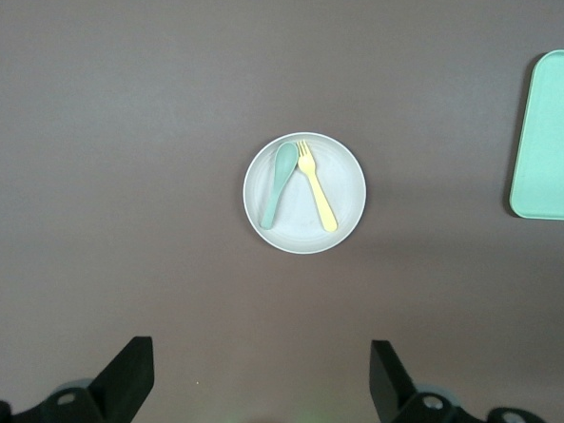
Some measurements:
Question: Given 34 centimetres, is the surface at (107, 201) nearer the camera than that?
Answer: No

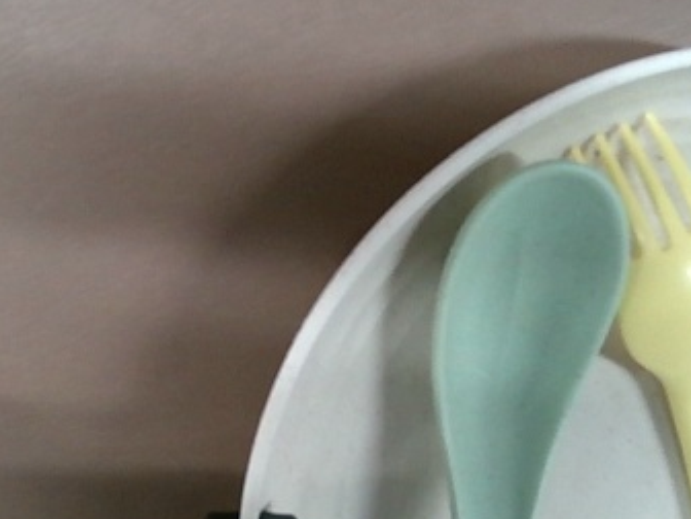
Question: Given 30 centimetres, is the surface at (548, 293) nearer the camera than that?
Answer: Yes

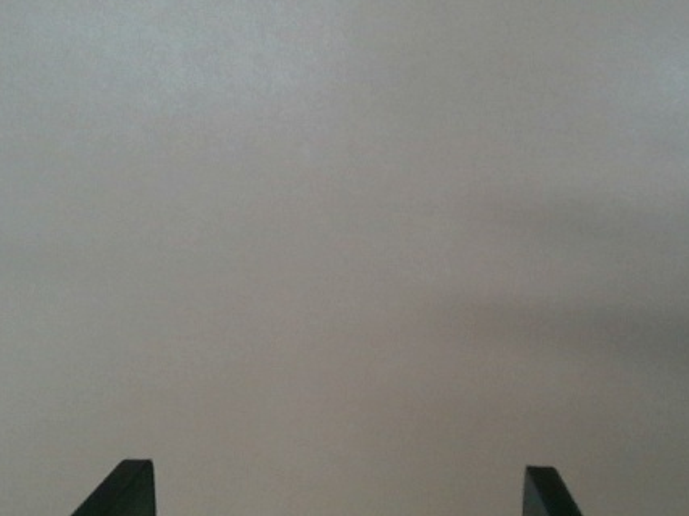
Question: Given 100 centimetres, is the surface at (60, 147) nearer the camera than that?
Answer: Yes

